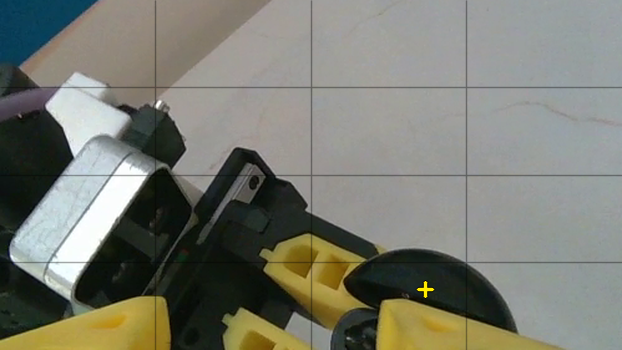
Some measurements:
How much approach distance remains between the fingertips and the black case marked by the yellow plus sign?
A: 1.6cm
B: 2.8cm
B
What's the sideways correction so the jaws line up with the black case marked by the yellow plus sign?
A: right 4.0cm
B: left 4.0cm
A
